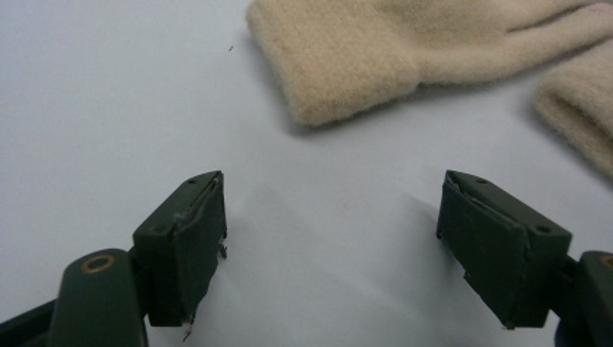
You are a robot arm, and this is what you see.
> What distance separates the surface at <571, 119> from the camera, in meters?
The surface at <571, 119> lies at roughly 0.118 meters from the camera.
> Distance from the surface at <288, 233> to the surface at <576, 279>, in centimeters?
The direct distance between the surface at <576, 279> and the surface at <288, 233> works out to 7.4 centimeters.
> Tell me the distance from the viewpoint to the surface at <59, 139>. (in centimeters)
The z-distance from the camera to the surface at <59, 139> is 12.6 centimeters.
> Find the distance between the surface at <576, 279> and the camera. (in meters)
The distance between the lens and the surface at <576, 279> is 0.058 meters.
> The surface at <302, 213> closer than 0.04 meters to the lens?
No
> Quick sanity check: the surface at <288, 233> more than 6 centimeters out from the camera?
Yes
